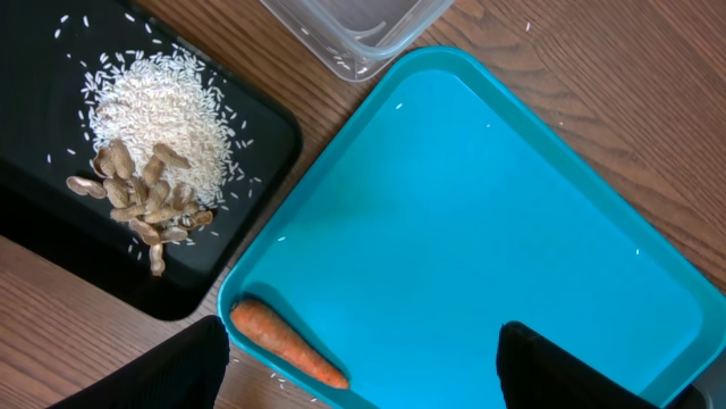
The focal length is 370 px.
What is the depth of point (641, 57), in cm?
29.9
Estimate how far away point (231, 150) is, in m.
0.289
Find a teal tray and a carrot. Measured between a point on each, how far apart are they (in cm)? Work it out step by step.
Teal tray: at (449, 231), depth ~ 31.8 cm
Carrot: at (258, 323), depth ~ 29.6 cm
Gap across the image ~ 17.5 cm
Depth gap = 31.8 - 29.6 = 2.2 cm
Total distance = sqrt(gap across the image**2 + depth gap**2) = sqrt(17.5**2 + 2.2**2) = 17.6 cm
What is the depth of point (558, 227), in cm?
32.5
